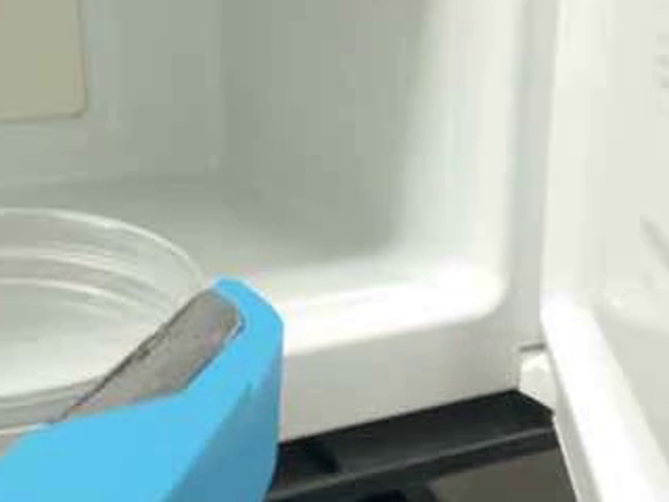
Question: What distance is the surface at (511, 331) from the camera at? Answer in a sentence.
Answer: Looking through the camera, the surface at (511, 331) is about 33.5 cm away.

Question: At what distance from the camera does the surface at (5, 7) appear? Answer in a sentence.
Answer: The camera's distance to the surface at (5, 7) comes out to 48.6 cm.

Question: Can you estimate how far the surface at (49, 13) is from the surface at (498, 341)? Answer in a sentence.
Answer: A string stretched from the surface at (498, 341) to the surface at (49, 13) would measure 30.9 cm.

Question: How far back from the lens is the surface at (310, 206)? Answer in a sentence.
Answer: The camera depth at the surface at (310, 206) is 45.2 cm.

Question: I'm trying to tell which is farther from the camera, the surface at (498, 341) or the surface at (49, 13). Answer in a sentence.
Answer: Between the surface at (498, 341) and the surface at (49, 13), the more distant from the lens is the surface at (49, 13).

